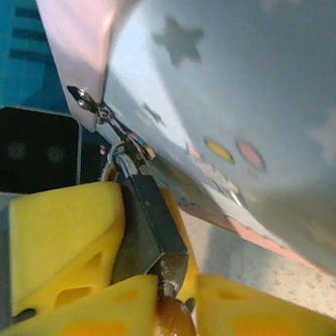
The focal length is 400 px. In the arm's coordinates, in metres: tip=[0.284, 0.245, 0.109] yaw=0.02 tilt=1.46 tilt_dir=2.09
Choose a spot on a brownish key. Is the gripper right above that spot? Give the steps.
Brownish key: at (178, 331)
Spot straight below the gripper: (176, 295)
Error right in the picture: about -0.007 m
Error up in the picture: about -0.007 m
Picture right, in the arm's axes = (cos(yaw), sin(yaw)) = (cos(0.02), sin(0.02)) = (1.000, 0.020)
Picture up, in the arm's axes = (-sin(yaw), cos(yaw)) = (-0.020, 1.000)
Move = error right * picture right + error up * picture up = -0.007 * (1.000, 0.020) + (-0.007) * (-0.020, 1.000) = (-0.007, -0.007) m
Goal = tip + move = (0.284, 0.245) + (-0.007, -0.007) = (0.277, 0.238) m
Length of the move = sqrt((-0.007)^2 + (-0.007)^2) = 0.010 m
Lined up (within 0.02 m)? 0.010 < 0.02, so yes
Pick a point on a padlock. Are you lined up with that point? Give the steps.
Padlock: at (150, 219)
Spot straight below the gripper: (176, 295)
Error right in the picture: about 0.006 m (measured parallel to the ground, though from here the point appears left of the landing spot)
Error up in the picture: about 0.015 m
Picture right, in the arm's axes = (cos(yaw), sin(yaw)) = (cos(0.02), sin(0.02)) = (1.000, 0.020)
Picture up, in the arm's axes = (-sin(yaw), cos(yaw)) = (-0.020, 1.000)
Move = error right * picture right + error up * picture up = 0.006 * (1.000, 0.020) + 0.015 * (-0.020, 1.000) = (0.006, 0.015) m
Goal = tip + move = (0.284, 0.245) + (0.006, 0.015) = (0.290, 0.260) m
Length of the move = sqrt(0.006^2 + 0.015^2) = 0.016 m
Lined up (within 0.02 m)? 0.016 < 0.02, so yes
